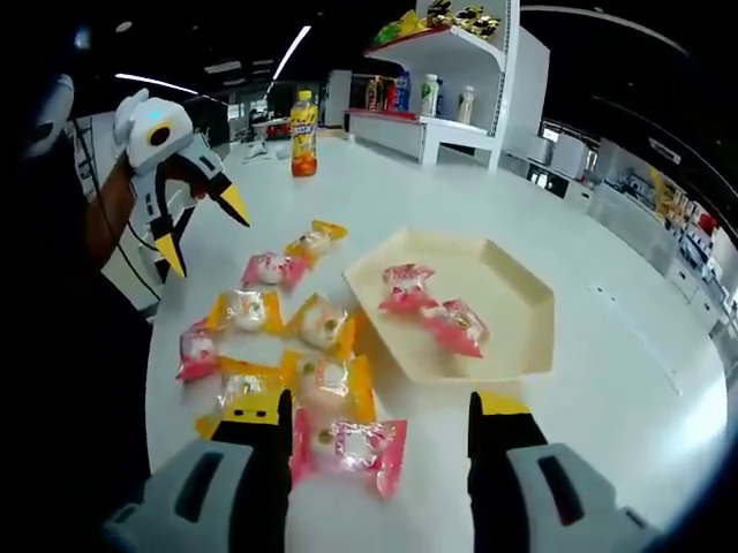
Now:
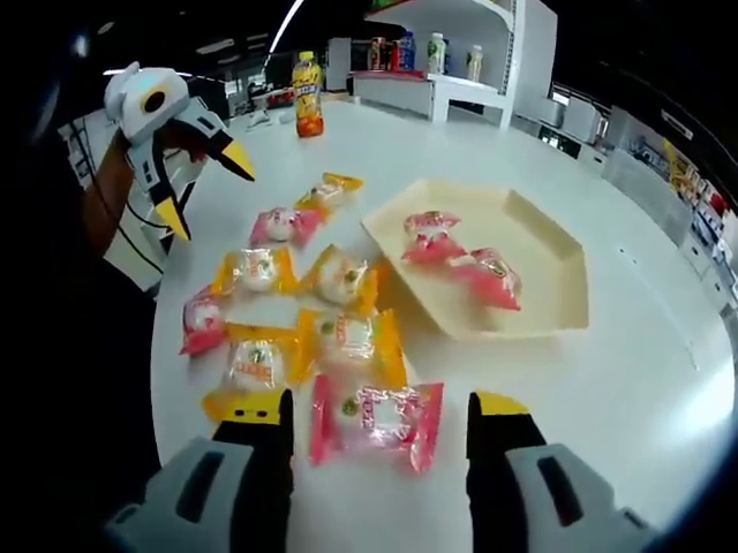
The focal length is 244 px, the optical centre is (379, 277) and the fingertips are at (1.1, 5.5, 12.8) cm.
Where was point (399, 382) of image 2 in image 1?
[369, 418]
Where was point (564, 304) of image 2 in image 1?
[530, 349]
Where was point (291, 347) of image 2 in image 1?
[276, 383]
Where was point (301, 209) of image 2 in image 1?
[290, 254]
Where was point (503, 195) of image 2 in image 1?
[479, 245]
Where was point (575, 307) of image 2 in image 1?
[540, 352]
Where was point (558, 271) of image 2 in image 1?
[528, 317]
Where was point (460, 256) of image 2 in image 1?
[432, 307]
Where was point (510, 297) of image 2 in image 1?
[473, 347]
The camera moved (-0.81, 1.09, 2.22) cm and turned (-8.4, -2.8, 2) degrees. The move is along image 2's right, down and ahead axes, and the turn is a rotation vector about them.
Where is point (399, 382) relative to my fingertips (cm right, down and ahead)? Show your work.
In image 1: (369, 418)
Lens distortion: too large to triangulate
Depth ~ 12.0 cm
Right of the camera ~ 1.0 cm
Down from the camera ~ 5.6 cm
From the fingertips = (right, down, depth) - fingertips = (1.0, 5.6, 12.0) - (1.1, 5.5, 12.8) = (-0.1, 0.1, -0.8) cm
Would closing now pinch that exact spot? yes
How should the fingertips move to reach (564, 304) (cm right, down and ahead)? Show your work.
In image 1: (530, 349)
Lens distortion: too large to triangulate
Depth ~ 16.0 cm
Right of the camera ~ 15.4 cm
Down from the camera ~ 2.3 cm
From the fingertips = (right, down, depth) - fingertips = (15.4, 2.3, 16.0) - (1.1, 5.5, 12.8) = (14.3, -3.2, 3.2) cm
Would closing now pinch that exact spot? no
